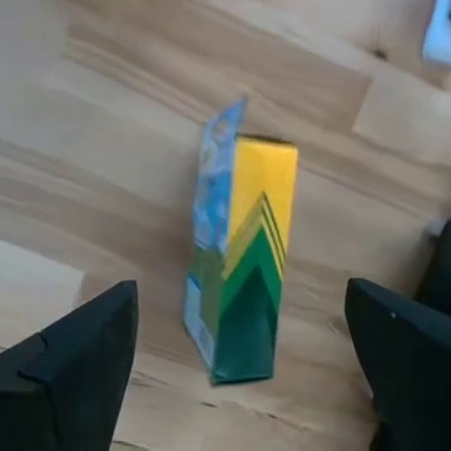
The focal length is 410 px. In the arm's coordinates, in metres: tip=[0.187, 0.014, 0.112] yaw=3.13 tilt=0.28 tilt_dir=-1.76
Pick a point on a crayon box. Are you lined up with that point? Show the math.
Crayon box: at (239, 278)
Spot straight below the gripper: (231, 264)
Gap right in the picture ≈ 0.004 m
Gap up in the picture ≈ -0.005 m
Picture right, in the arm's axes = (cos(yaw), sin(yaw)) = (cos(3.13), sin(3.13)) = (-1.000, 0.012)
Picture up, in the arm's axes = (-sin(yaw), cos(yaw)) = (-0.012, -1.000)
Move = gap right × picture right + gap up × picture up = 0.004 × (-1.000, 0.012) + (-0.005) × (-0.012, -1.000) = (-0.004, 0.005) m
New position = tip + move = (0.187, 0.014) + (-0.004, 0.005) = (0.183, 0.019) m
Distance to move = √((-0.004)² + 0.005²) = 0.006 m
Lined up (within 0.02 m)? 0.006 < 0.02, so yes
